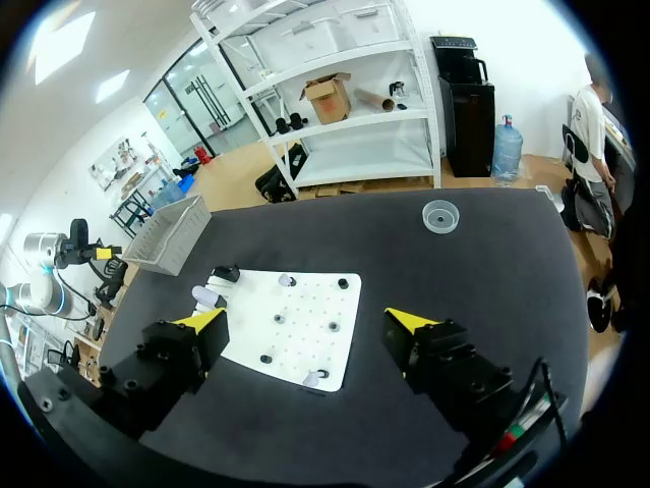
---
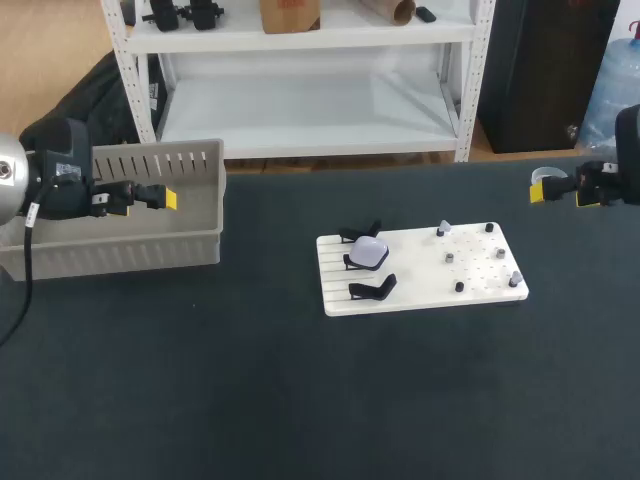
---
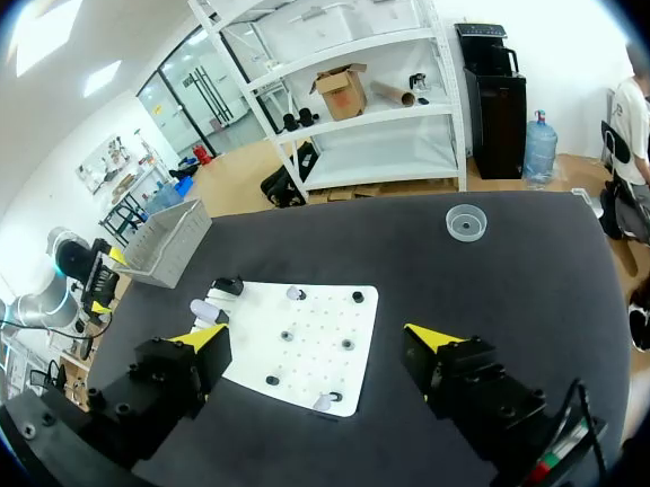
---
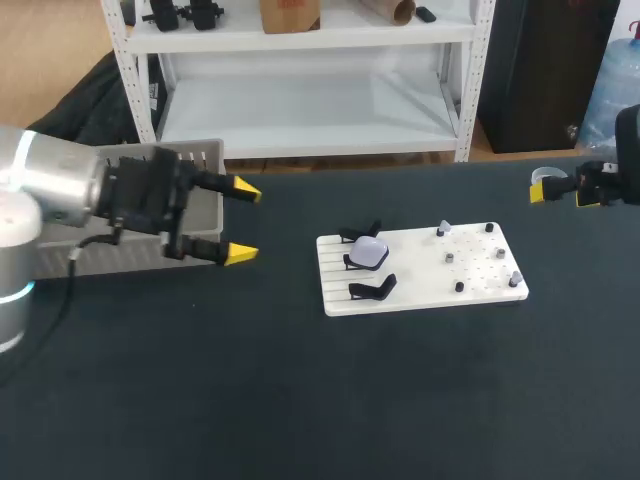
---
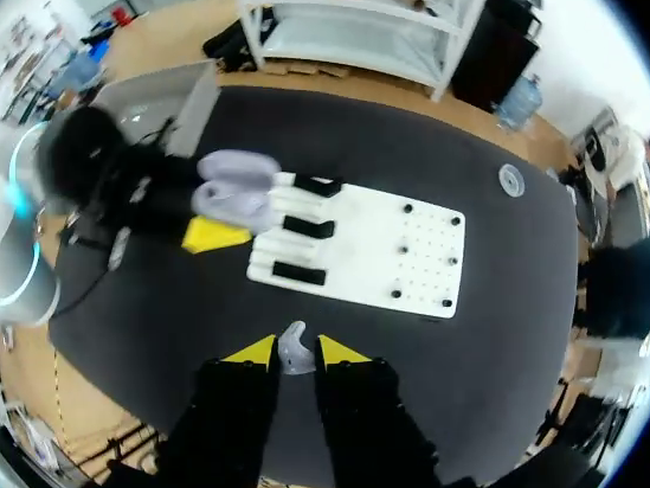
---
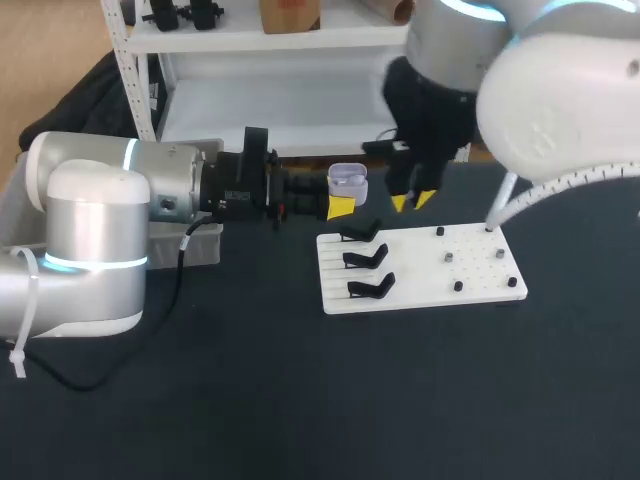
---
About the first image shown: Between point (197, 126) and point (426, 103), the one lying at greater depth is point (197, 126).
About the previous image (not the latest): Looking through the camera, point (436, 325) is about 32 cm away.
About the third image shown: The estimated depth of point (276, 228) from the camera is 46 cm.
